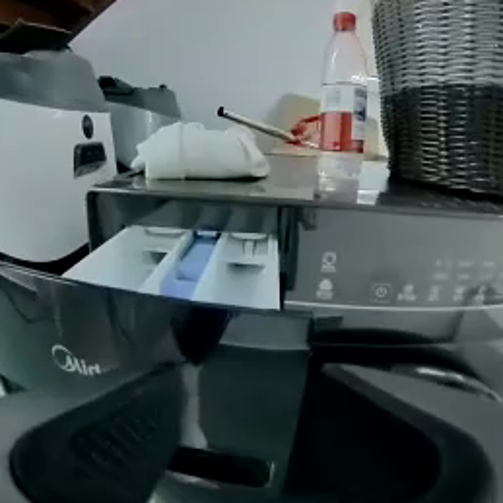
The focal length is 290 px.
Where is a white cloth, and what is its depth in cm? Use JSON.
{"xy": [197, 148], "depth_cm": 30.8}
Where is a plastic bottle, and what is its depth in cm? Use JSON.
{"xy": [342, 101], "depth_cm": 35.0}
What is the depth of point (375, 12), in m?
0.389
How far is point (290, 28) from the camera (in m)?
1.445
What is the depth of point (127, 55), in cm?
148.8
